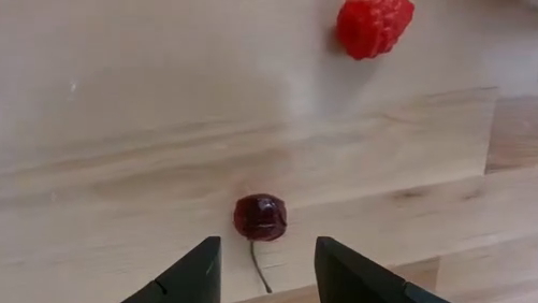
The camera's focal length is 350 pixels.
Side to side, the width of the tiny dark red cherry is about 2 cm.
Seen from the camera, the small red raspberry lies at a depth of 12 cm.
